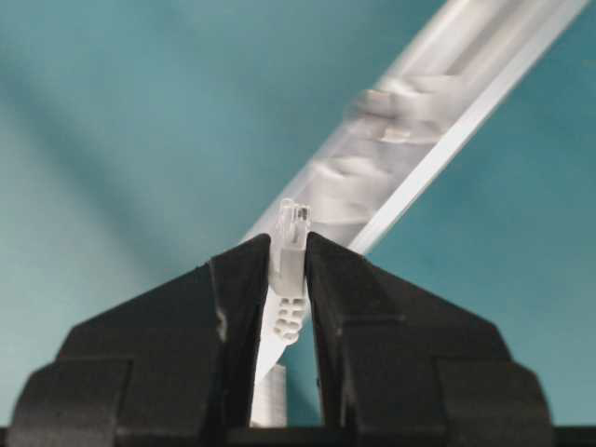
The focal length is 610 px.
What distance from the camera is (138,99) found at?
23.3 cm

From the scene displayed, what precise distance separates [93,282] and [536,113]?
0.17m

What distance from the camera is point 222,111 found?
22.6 cm

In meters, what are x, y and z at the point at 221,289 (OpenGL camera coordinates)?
(-0.012, -0.009, -0.101)

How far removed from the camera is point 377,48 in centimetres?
21.6

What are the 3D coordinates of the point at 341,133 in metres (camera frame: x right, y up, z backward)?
(0.017, 0.036, -0.218)

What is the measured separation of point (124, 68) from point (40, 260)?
82 mm

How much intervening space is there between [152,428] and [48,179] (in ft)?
0.65

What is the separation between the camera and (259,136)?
224 millimetres

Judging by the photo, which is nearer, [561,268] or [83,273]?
[561,268]

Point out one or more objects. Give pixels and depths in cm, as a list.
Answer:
- stiffer plug (291, 244): 15.6 cm

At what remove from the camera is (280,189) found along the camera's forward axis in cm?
22.2

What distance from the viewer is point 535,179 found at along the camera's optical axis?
0.21 m

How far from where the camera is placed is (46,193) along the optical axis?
0.24 metres

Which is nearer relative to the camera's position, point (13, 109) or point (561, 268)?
point (561, 268)

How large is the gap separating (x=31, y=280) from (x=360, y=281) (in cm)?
17.7

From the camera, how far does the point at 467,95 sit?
0.18 metres

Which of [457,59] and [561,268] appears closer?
[457,59]
